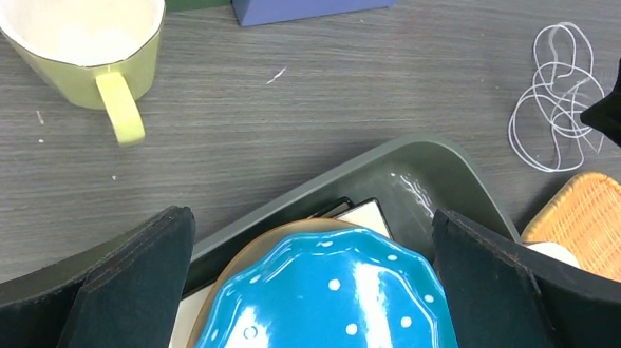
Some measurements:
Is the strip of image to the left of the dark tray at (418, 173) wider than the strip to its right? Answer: Yes
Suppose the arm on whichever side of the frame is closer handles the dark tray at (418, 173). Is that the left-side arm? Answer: No
